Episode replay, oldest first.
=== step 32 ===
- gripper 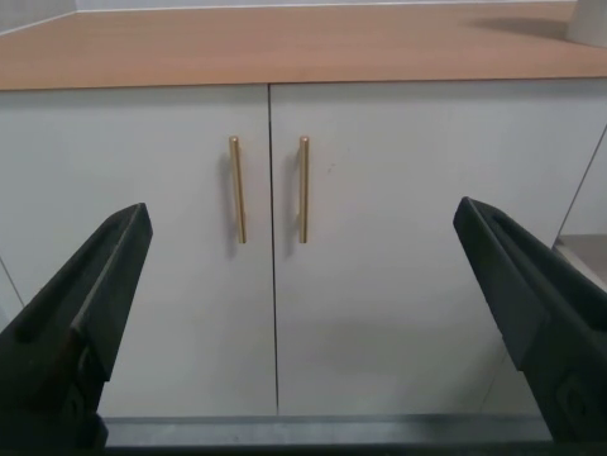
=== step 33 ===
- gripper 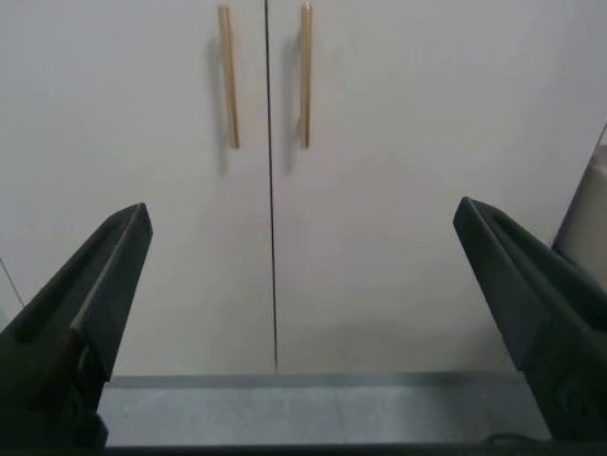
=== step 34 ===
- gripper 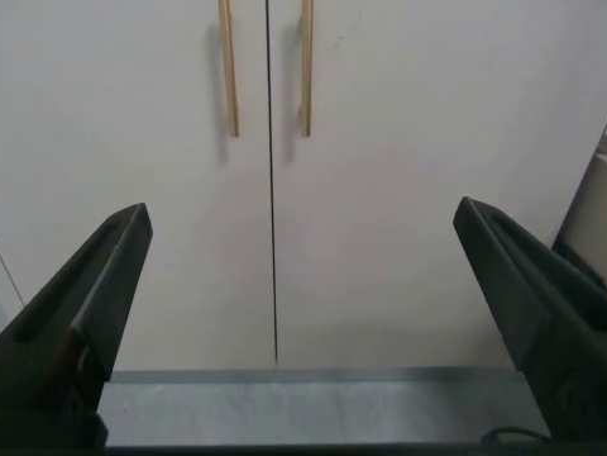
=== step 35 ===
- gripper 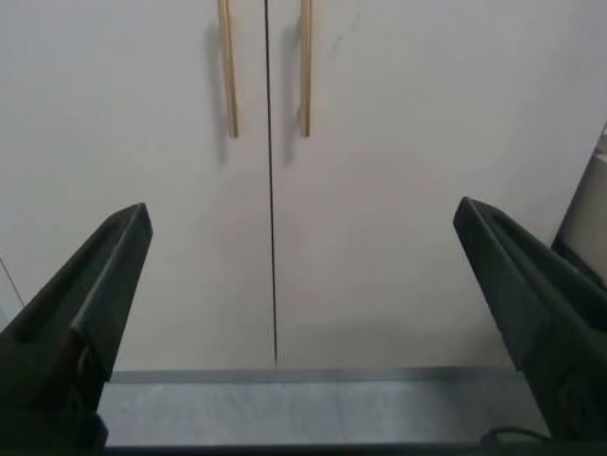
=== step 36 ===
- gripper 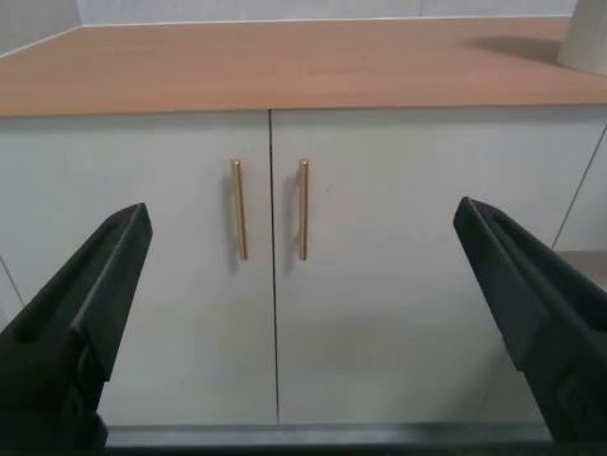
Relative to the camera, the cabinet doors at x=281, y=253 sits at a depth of 59.2 centimetres.
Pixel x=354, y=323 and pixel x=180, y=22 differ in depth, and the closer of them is pixel x=354, y=323.
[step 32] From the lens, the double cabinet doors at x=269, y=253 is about 59.0 centimetres away.
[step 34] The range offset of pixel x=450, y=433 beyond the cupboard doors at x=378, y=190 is 19.8 centimetres.
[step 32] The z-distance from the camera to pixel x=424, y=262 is 61.8 centimetres.
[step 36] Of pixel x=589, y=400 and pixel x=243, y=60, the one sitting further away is pixel x=243, y=60.
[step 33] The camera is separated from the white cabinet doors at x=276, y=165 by 51.3 centimetres.
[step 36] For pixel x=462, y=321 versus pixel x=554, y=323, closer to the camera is pixel x=554, y=323.
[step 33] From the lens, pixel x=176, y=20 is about 41.1 centimetres away.
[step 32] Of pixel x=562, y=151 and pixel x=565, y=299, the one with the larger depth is pixel x=562, y=151.
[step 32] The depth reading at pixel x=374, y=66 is 44.7 centimetres.
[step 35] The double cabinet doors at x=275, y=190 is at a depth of 53.6 centimetres.
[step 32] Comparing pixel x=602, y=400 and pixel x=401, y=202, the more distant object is pixel x=401, y=202.
